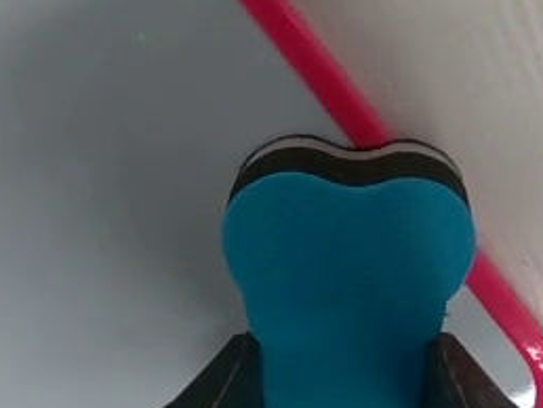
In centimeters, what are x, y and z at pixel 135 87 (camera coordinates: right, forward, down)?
(-2.2, 14.1, -1.9)

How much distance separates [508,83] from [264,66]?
1.60 inches

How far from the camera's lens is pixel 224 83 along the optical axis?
14.0 cm

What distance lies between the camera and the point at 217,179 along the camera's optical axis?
14.7cm

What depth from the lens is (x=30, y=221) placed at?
15.2 cm

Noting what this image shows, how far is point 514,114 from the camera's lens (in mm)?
138

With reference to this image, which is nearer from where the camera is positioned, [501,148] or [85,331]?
[501,148]

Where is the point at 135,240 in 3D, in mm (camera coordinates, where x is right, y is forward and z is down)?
(-24, 152, 7)

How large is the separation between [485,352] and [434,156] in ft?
0.15

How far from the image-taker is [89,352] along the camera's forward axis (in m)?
0.16

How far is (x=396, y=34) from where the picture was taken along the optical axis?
0.441ft

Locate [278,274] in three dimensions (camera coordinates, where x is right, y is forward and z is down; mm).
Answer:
(1, 134, 12)

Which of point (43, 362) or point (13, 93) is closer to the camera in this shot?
point (13, 93)

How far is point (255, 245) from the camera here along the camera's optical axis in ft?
0.43

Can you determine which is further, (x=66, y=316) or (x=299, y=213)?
(x=66, y=316)

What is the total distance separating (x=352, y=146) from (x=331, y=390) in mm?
43

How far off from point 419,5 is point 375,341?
2.21 inches

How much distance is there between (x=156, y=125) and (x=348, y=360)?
5.2 centimetres

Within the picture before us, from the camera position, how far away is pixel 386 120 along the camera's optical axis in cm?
14.1

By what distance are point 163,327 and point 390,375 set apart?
0.150ft

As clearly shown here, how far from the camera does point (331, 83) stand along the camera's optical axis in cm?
13.9
